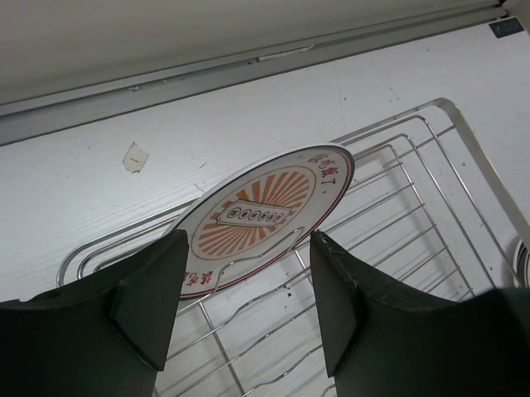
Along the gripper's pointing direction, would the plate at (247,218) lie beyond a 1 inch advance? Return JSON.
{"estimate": true}
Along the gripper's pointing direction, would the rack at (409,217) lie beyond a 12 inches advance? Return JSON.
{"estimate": false}
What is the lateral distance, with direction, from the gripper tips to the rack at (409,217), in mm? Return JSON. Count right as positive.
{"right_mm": 203}
